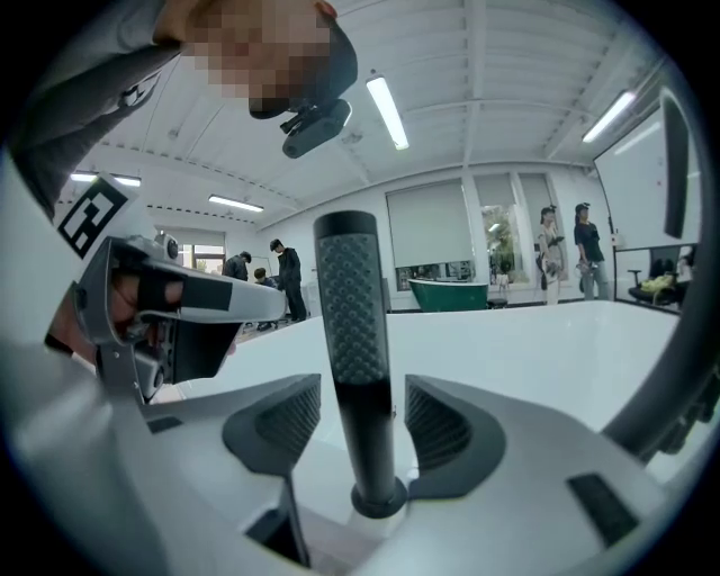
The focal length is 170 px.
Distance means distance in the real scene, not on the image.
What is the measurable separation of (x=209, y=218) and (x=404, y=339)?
5.21 metres

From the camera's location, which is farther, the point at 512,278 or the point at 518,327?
the point at 512,278

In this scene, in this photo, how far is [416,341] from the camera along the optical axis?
467 millimetres

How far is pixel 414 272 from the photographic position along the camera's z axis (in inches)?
126.84

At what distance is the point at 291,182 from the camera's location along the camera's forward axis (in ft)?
9.42

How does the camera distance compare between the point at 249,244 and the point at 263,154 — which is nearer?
the point at 263,154

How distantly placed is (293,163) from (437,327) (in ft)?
10.52

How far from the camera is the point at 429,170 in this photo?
8.435 ft

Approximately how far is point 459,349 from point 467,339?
2.50 inches

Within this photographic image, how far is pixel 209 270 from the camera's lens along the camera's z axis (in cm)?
347.9

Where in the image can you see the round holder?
(377, 496)

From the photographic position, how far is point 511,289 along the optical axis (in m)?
2.44

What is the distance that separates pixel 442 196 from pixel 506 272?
1854 millimetres

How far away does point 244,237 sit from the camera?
4110 millimetres

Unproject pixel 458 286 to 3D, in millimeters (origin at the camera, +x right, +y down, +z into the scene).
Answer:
(1341, -62, 2172)

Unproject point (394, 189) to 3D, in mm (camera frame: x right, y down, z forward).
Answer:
(655, -2054, 3106)

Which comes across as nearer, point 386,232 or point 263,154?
point 263,154

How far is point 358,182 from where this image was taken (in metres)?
3.13
